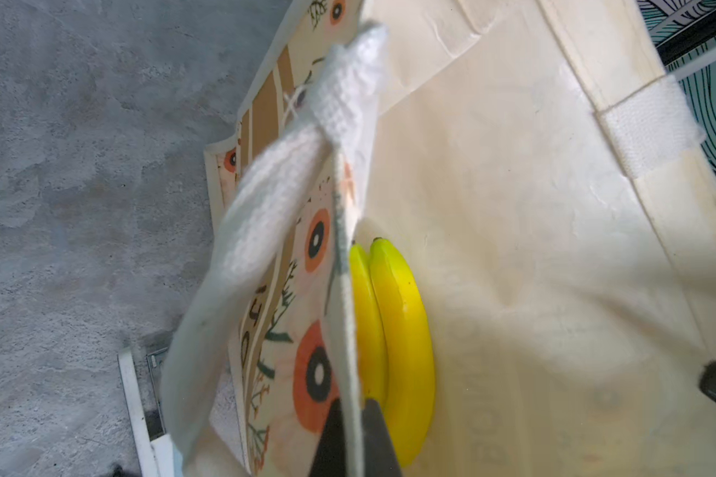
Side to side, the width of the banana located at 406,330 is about 1.5 inches.
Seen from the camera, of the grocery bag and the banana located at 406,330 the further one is the banana.
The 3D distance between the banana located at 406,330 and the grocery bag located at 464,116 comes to 6.5 inches.
